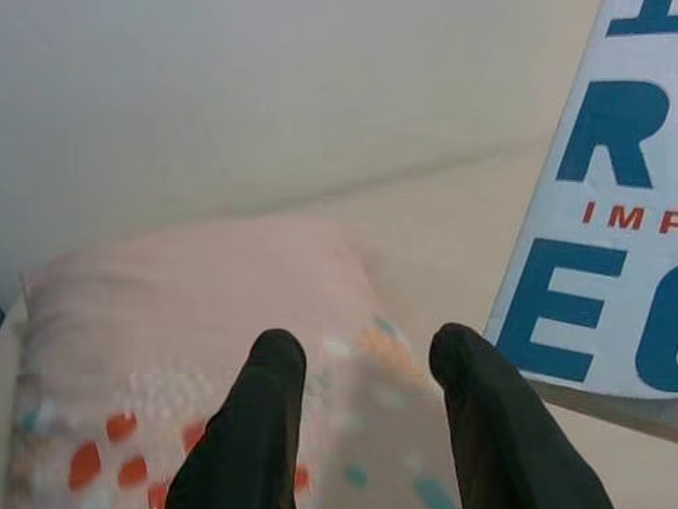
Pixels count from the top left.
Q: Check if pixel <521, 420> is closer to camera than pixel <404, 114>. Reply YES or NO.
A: YES.
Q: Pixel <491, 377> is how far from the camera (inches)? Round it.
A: 3
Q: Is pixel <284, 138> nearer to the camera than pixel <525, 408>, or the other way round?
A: pixel <525, 408>
